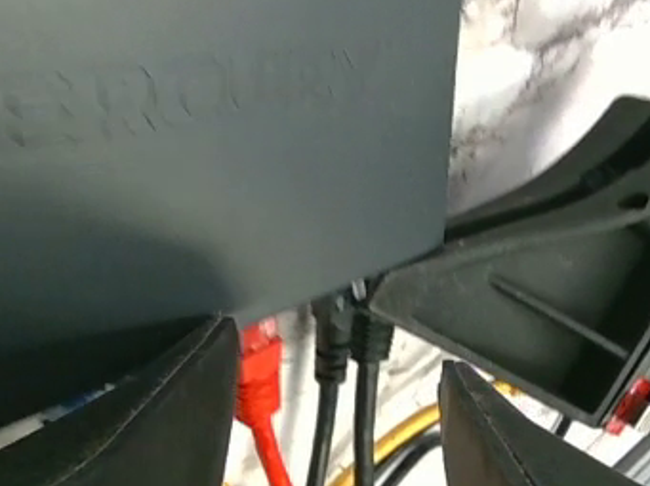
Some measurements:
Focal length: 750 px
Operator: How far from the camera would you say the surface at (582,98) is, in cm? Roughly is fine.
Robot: Around 30 cm
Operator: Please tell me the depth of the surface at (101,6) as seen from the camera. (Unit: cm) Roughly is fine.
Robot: Around 12 cm
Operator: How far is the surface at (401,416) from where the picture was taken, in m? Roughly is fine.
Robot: Around 0.28 m
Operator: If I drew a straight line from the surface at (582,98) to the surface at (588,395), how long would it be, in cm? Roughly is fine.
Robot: Around 14 cm
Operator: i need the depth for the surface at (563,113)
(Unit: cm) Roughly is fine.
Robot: Around 29 cm
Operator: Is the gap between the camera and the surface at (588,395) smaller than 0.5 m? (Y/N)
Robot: Y
